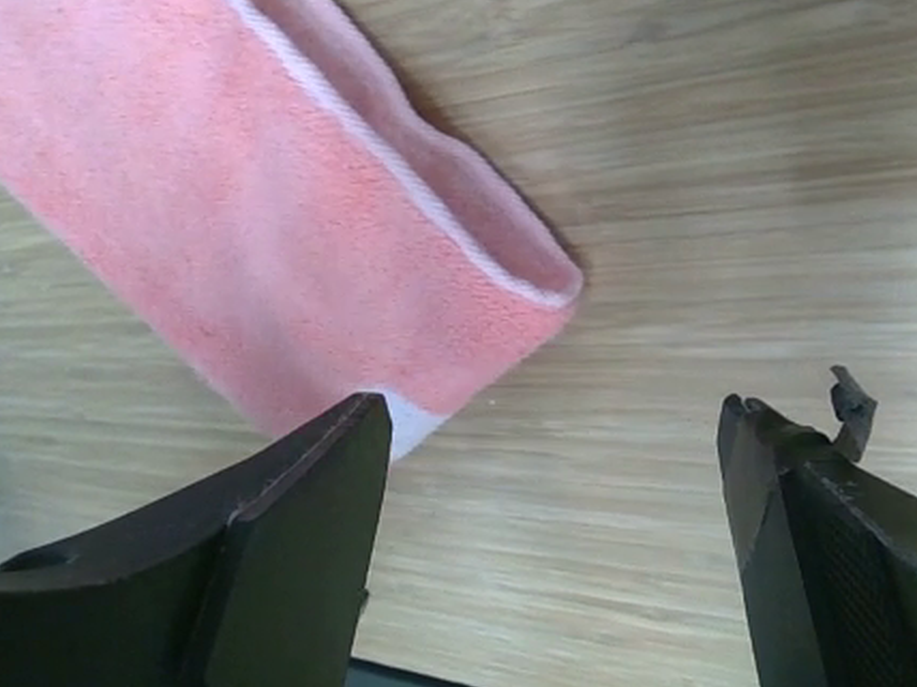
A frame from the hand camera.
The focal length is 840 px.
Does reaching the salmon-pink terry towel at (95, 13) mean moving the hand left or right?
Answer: left
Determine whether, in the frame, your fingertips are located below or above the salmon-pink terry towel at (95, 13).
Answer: below
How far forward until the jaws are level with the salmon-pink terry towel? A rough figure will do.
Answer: 119 mm
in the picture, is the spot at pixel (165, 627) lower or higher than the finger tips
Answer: lower
